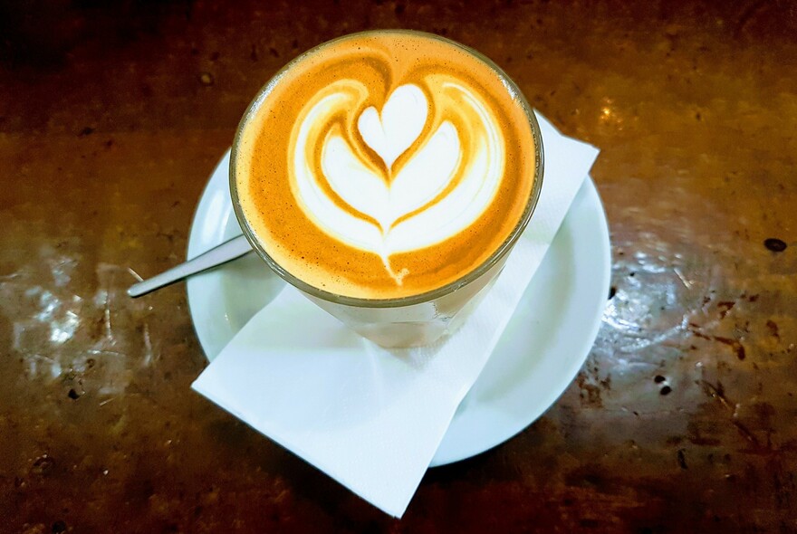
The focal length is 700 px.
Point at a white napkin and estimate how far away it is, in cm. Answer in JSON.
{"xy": [377, 383], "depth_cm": 21.6}
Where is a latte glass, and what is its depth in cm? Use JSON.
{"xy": [417, 307], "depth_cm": 18.3}
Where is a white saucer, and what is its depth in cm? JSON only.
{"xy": [513, 358], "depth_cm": 23.0}
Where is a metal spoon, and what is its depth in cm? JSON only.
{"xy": [194, 265], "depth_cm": 23.6}
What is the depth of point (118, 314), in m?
0.26
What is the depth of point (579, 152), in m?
0.24
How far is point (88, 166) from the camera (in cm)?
28.6
